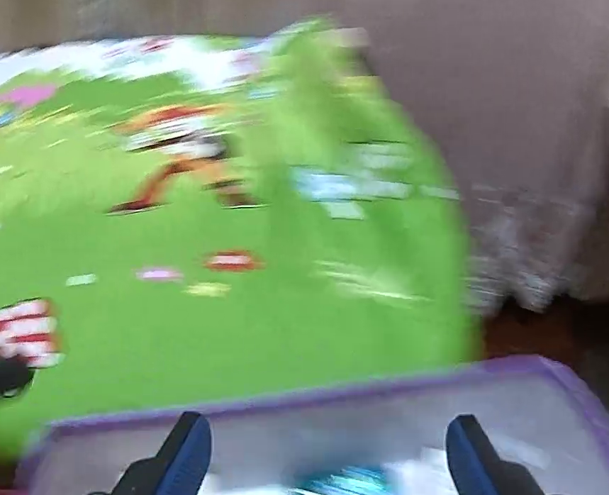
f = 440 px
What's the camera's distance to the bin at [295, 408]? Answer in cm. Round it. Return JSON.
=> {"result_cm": 21}
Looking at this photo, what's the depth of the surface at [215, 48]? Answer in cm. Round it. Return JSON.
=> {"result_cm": 64}
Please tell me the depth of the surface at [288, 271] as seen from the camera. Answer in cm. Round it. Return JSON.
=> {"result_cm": 29}
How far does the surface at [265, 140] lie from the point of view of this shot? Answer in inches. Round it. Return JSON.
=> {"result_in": 16}
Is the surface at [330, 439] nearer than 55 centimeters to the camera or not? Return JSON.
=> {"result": true}
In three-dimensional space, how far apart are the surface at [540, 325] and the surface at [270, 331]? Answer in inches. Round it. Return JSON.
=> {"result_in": 44}
